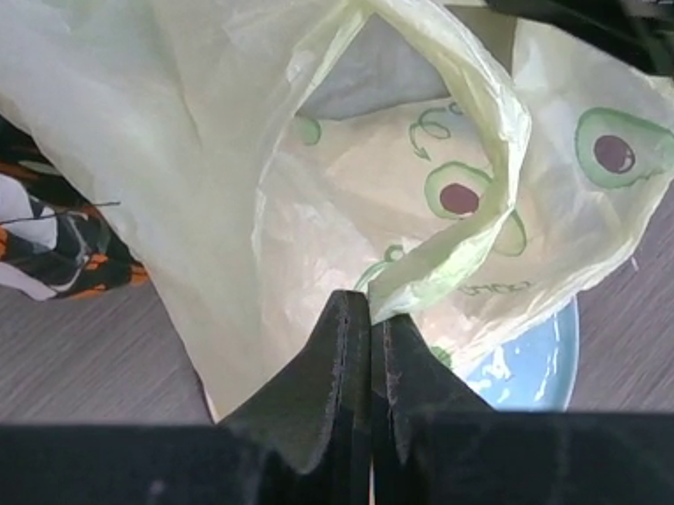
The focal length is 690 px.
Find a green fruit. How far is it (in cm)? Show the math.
Location: (625, 150)
Opposite edges: (575, 137), (672, 170)
Size in the image = √((672 - 575)² + (170 - 137)²) = 102 px
Real size ≈ 4.5 cm
Depth = focal length × real size / size in the image = 690 × 4.5 / 102 = 30.4 cm
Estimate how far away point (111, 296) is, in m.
0.322
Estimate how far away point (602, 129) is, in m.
0.317
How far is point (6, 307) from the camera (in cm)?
30.7
